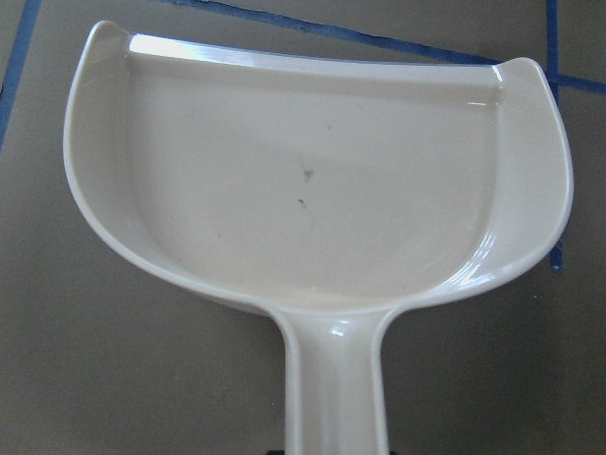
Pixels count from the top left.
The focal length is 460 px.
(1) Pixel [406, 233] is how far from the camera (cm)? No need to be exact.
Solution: 26 cm from the camera.
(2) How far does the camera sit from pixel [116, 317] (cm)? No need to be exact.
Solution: Around 28 cm.
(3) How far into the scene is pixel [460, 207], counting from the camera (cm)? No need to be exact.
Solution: Roughly 27 cm.
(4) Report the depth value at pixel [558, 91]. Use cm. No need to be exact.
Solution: I'd estimate 37 cm.
